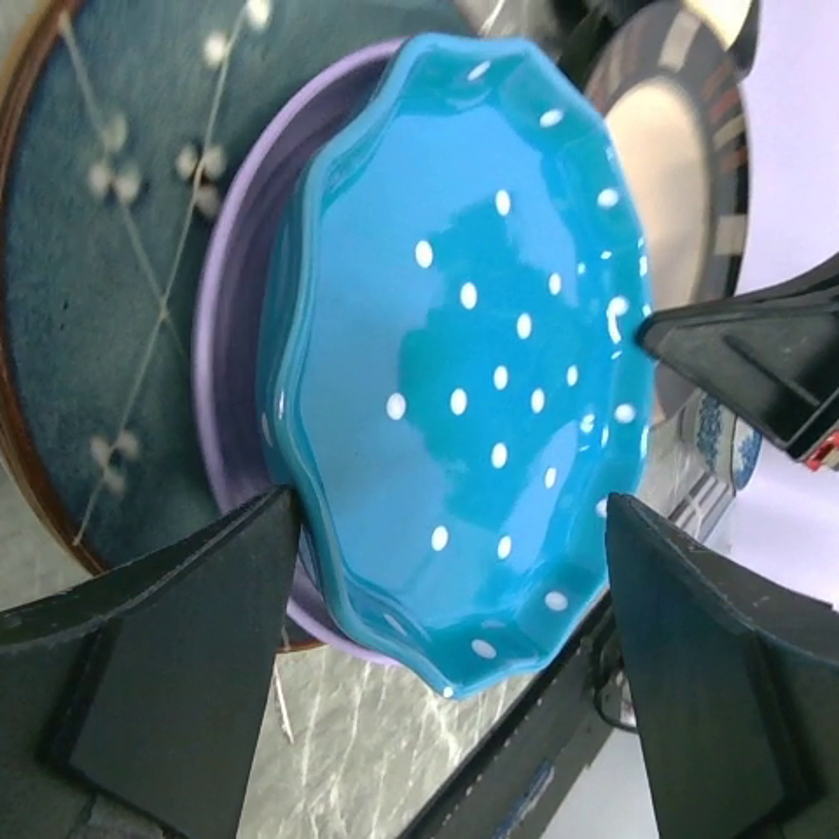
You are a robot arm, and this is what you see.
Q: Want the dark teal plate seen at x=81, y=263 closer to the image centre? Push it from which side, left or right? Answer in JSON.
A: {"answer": "left"}
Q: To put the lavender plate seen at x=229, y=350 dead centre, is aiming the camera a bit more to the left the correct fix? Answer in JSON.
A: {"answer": "yes"}
